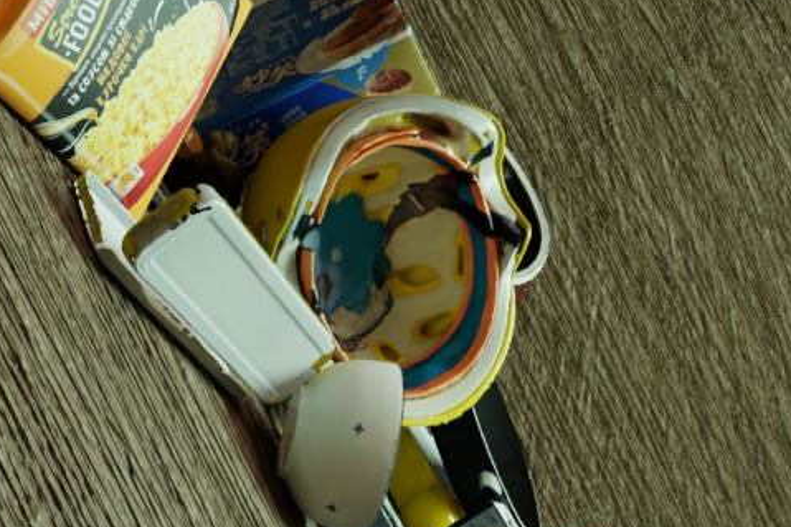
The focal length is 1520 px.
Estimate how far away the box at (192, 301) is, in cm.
88.3
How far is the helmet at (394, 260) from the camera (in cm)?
110.2
